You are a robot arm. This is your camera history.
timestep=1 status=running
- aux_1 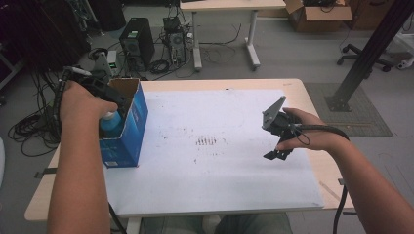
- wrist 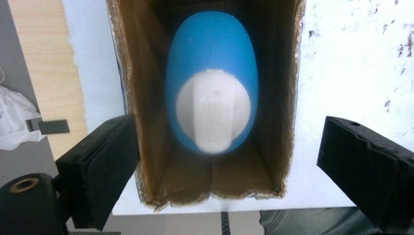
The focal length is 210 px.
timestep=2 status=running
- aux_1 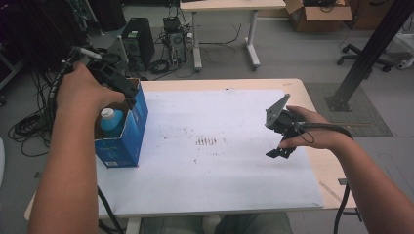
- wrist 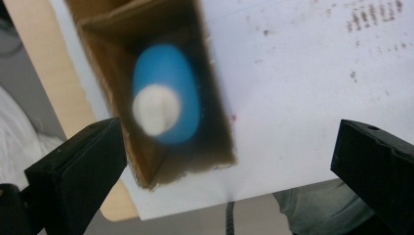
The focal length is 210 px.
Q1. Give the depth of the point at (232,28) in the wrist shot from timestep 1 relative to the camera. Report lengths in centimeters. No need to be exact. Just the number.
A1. 11

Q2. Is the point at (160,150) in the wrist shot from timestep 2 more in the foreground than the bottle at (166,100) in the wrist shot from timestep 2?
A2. No.

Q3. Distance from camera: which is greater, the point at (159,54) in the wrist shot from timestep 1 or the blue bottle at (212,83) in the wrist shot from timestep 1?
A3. point at (159,54) in the wrist shot from timestep 1

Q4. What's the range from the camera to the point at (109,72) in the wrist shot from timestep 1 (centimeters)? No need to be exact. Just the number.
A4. 28

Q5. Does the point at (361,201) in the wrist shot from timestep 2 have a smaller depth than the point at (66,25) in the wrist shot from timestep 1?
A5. No.

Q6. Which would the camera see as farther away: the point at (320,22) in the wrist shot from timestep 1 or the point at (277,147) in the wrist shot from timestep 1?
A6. point at (320,22) in the wrist shot from timestep 1

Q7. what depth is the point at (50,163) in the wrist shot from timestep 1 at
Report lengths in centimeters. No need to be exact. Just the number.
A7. 108

